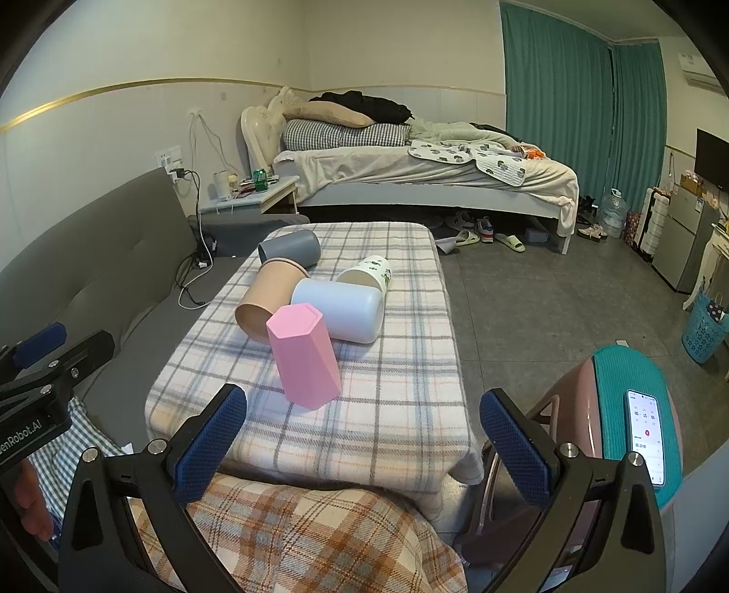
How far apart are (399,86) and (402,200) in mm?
1802

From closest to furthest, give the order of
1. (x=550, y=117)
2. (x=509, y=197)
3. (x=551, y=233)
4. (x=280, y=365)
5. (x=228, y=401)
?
(x=228, y=401) < (x=280, y=365) < (x=509, y=197) < (x=551, y=233) < (x=550, y=117)

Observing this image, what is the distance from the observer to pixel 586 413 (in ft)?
0.948

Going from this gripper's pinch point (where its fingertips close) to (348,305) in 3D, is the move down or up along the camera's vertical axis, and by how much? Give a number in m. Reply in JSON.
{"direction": "up", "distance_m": 0.038}

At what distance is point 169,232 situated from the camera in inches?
34.31

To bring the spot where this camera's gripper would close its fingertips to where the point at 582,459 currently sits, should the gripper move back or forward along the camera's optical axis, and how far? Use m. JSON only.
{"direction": "back", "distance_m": 0.074}

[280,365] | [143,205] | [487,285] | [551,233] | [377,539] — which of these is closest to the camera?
[377,539]

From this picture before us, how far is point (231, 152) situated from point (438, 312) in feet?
5.325

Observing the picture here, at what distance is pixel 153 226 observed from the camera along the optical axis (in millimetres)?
796

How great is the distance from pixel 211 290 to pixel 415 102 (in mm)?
2782

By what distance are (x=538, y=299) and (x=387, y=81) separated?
261.8 centimetres

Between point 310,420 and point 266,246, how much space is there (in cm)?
31.1

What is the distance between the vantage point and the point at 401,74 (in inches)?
85.64

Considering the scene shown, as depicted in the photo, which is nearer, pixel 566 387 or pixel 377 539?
pixel 377 539

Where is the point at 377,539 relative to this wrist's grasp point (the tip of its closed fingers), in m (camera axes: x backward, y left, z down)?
(-0.029, -0.009, 0.139)

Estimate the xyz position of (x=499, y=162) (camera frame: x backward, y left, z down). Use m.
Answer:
(-1.357, -0.788, -0.844)

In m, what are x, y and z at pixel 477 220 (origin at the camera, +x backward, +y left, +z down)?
(-1.772, -0.781, -0.596)

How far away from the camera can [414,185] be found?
1522 mm

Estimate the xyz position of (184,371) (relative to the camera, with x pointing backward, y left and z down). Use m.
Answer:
(-0.320, 0.246, 0.089)

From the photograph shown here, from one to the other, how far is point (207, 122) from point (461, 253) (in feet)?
5.433

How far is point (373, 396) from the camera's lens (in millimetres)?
290

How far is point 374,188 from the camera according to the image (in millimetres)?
1572

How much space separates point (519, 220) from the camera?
1873mm

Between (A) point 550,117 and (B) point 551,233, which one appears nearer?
(B) point 551,233

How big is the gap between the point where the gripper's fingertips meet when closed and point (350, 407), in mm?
166

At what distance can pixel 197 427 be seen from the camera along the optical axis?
7.4 centimetres

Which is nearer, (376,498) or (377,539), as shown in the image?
(377,539)
